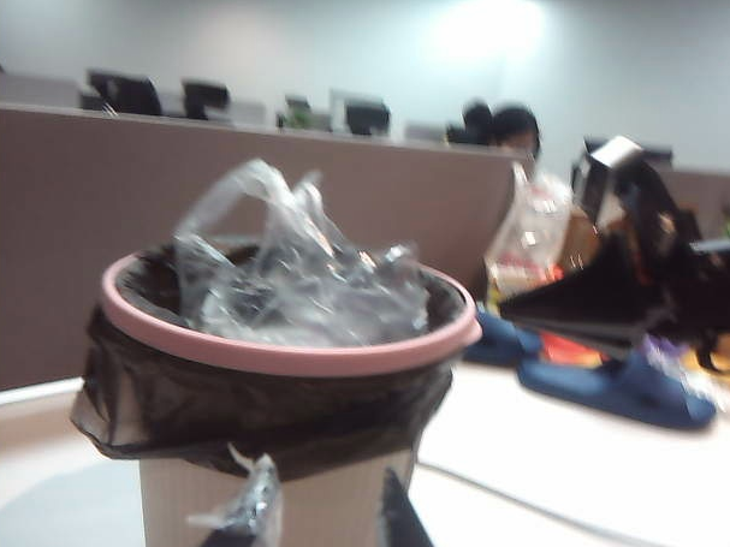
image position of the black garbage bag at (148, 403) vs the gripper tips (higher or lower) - Higher.
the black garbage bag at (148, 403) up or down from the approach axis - Down.
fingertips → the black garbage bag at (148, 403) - 25.3 centimeters.
